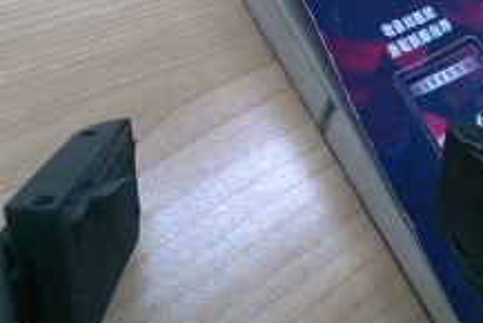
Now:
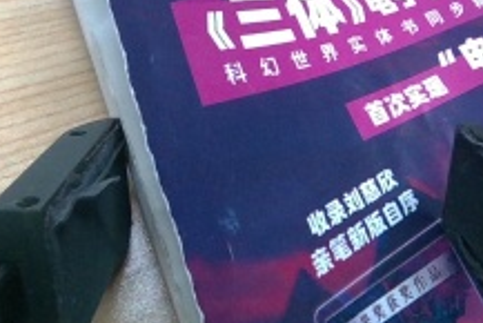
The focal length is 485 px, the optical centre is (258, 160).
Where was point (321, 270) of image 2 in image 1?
[394, 55]
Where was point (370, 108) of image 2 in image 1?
out of view
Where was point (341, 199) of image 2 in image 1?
[401, 19]
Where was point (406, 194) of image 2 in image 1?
[443, 21]
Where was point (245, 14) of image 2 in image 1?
out of view
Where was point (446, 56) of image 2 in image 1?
out of view
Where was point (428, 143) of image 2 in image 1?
out of view
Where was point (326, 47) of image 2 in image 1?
out of view
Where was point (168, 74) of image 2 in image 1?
out of view
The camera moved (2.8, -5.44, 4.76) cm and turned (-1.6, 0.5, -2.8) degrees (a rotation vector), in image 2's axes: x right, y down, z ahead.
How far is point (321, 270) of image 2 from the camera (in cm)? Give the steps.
Match in image 1: (394, 55)
Lens distortion: small
Without the rotation = (394, 55) rotated by (1.6, -0.5, 2.8) degrees = (396, 48)
Shift in y = 48 - 270 = -222 px
Pixels from centre = 48 - 160 = -112 px
Depth = (focal length * move down - pixels from centre * move ahead) / shift = (485 * (-5.44) - (-112) * 4.76) / (-222) = (-2638.4 - (-533.12)) / (-222) = -2105.28 / (-222) = 9.5 cm
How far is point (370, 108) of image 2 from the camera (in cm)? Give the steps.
Match in image 1: out of view, so can't triangulate
Depth ~ 11.7 cm
